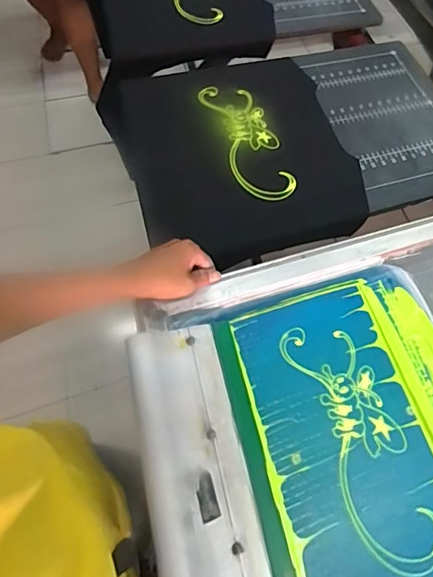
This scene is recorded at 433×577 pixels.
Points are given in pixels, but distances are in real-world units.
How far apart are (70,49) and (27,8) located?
34.9cm

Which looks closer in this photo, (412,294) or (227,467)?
(227,467)

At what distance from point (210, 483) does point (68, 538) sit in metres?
0.17

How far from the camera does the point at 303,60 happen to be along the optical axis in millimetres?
827

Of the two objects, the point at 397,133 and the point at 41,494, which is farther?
the point at 397,133

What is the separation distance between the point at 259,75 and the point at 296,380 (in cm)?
55.3

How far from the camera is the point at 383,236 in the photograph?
639mm

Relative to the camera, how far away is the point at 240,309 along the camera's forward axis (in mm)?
641

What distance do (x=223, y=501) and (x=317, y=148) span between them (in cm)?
51.2

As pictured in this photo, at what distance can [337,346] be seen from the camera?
61.6 cm

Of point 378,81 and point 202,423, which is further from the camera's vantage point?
point 378,81

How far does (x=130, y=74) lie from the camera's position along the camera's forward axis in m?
0.87

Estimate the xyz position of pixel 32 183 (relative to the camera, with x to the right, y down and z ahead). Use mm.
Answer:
(-625, -406, 1744)

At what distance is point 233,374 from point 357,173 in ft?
1.21

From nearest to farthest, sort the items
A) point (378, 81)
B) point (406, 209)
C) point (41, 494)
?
1. point (41, 494)
2. point (406, 209)
3. point (378, 81)

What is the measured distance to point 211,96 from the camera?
2.664 ft

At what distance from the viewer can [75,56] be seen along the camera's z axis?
6.291ft

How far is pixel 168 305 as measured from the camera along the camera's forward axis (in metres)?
0.63

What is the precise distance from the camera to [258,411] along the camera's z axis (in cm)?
59.9

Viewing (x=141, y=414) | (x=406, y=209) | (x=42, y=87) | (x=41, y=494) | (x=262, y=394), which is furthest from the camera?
(x=42, y=87)

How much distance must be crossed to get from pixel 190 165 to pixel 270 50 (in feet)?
1.18

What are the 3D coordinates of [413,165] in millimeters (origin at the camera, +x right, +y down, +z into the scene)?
(339, -211, 715)

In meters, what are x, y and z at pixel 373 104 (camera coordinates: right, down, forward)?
(0.297, -0.349, 0.778)
